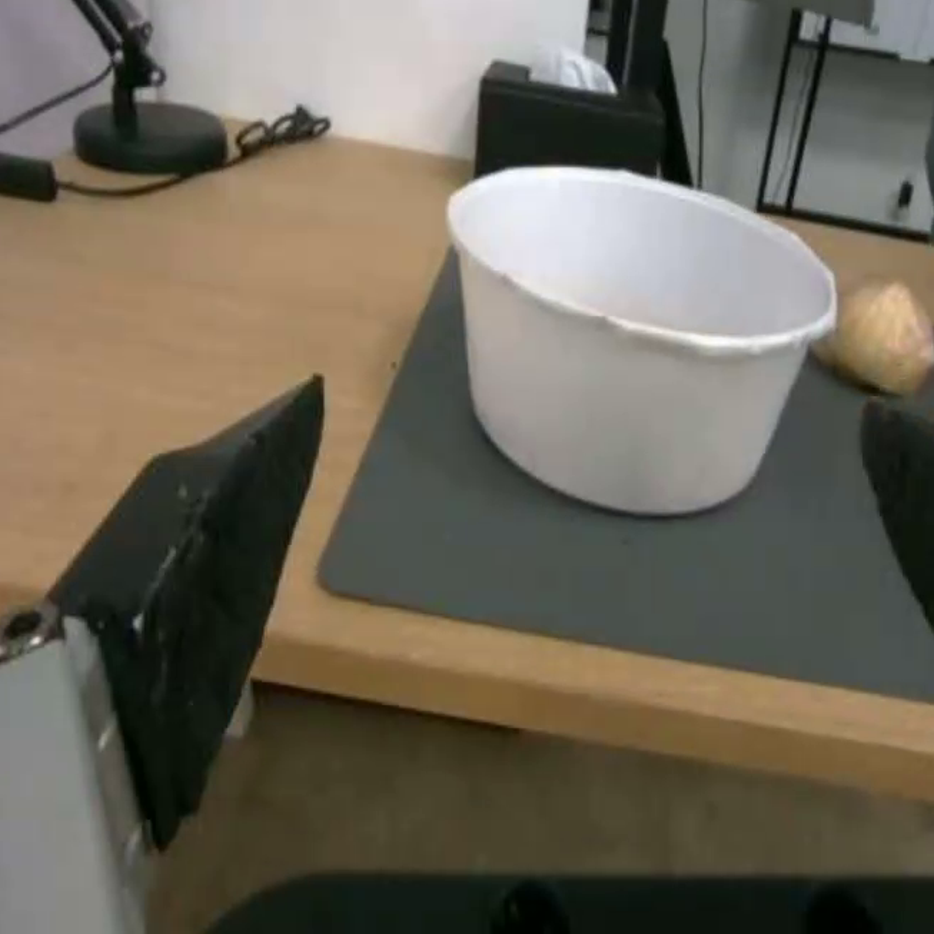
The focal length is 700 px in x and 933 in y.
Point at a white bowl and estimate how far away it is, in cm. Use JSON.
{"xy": [581, 309], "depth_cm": 32.4}
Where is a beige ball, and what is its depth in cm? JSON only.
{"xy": [881, 345], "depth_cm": 51.0}
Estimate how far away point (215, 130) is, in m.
0.734
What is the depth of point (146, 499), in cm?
9.0
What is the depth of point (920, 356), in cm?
51.0
